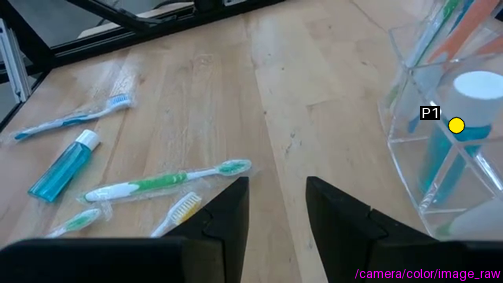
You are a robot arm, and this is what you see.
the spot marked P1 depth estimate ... 0.142 m
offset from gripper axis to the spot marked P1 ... 0.104 m right, 0.015 m up
